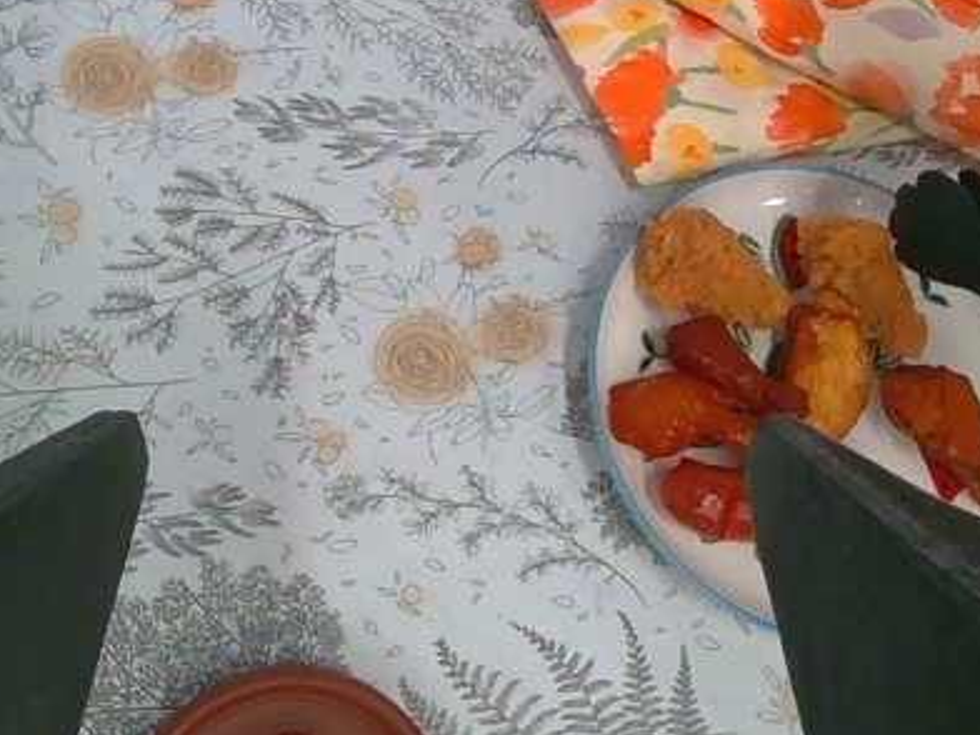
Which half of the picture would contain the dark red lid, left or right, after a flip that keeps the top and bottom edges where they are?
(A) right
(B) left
A

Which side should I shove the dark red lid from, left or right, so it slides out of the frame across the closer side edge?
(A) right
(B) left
A

